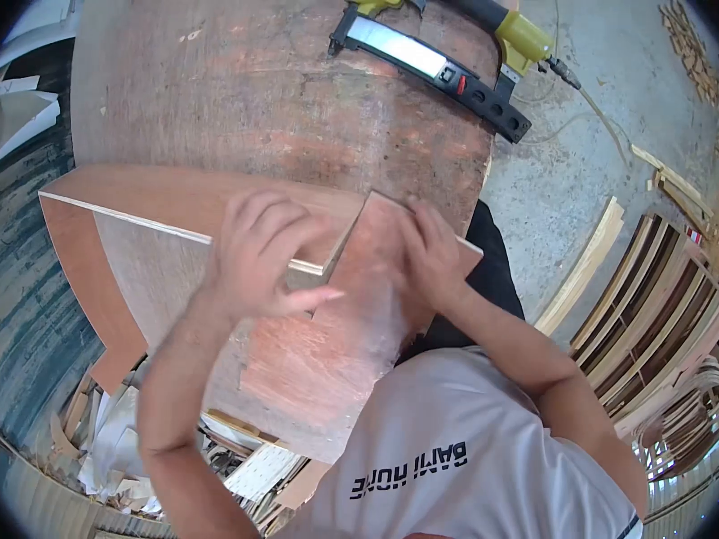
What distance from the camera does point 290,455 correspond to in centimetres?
172.0

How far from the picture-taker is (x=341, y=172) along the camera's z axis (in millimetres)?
405

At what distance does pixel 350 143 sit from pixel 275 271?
0.811 feet

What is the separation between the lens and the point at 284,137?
15.15 inches

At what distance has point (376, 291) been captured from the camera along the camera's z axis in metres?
0.487

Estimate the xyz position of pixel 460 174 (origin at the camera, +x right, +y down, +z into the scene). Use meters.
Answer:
(0.146, -0.137, 0.365)

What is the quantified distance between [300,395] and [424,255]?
0.669 metres

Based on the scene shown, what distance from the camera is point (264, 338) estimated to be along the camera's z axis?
0.667 metres

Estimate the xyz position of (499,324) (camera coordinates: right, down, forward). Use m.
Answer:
(0.195, 0.076, 0.345)

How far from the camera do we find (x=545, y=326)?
4.313 feet

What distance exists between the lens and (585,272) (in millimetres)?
1089

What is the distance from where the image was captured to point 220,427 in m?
1.358

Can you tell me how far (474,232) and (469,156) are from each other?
405 mm

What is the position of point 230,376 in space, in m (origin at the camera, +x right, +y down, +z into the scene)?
(-0.485, 0.402, 0.900)

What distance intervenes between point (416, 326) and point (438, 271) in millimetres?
202

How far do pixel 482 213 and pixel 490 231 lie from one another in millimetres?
98

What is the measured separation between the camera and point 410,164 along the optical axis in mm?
372
